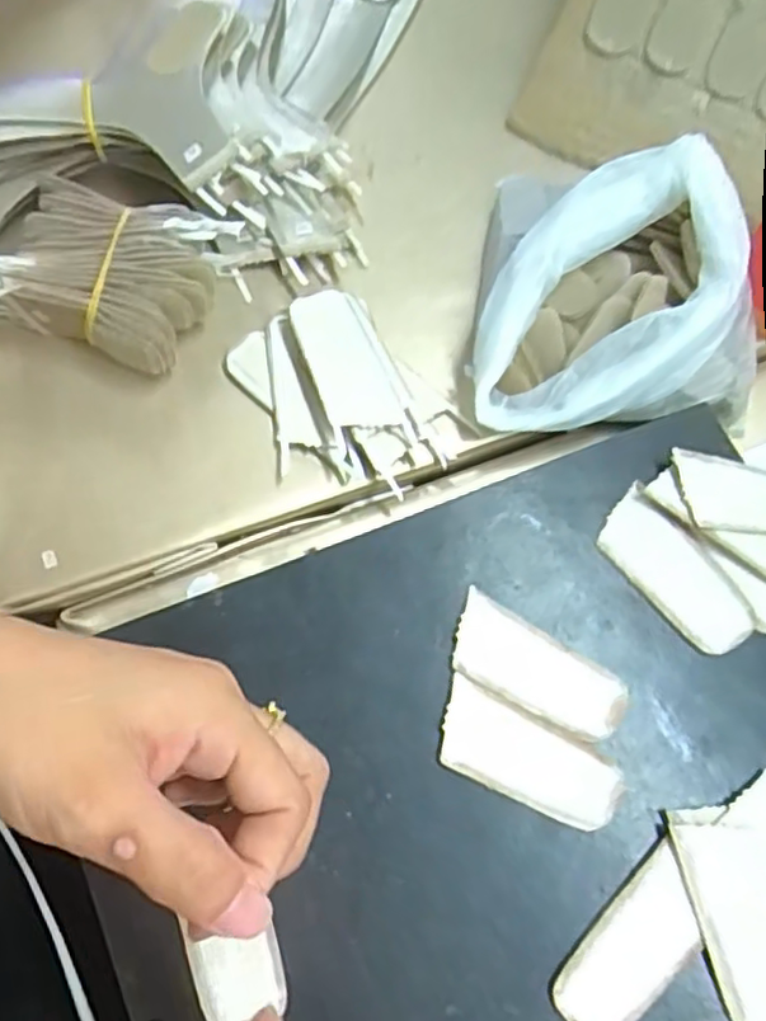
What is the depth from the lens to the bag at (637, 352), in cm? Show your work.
Opposite edges: (632, 153), (632, 422)
Physical size across the line of sight ≈ 11.7 cm
Apparent size = 422 − 153 = 269 px
Focal length ≈ 800 px
Depth = focal length × physical size ÷ apparent size = 800 × 11.7 ÷ 269 = 34.8 cm
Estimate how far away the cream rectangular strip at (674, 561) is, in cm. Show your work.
Opposite edges: (612, 510), (742, 643)
Physical size across the line of sight ≈ 7.5 cm
Apparent size = √((742 − 612)² + (643 − 510)²) = 186 px
Depth = focal length × physical size ÷ apparent size = 800 × 7.5 ÷ 186 = 32.3 cm
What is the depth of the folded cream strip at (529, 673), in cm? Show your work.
Opposite edges: (457, 626), (617, 726)
Physical size across the line of sight ≈ 7.3 cm
Apparent size = √((617 − 457)² + (726 − 626)²) = 189 px
Depth = focal length × physical size ÷ apparent size = 800 × 7.3 ÷ 189 = 30.9 cm
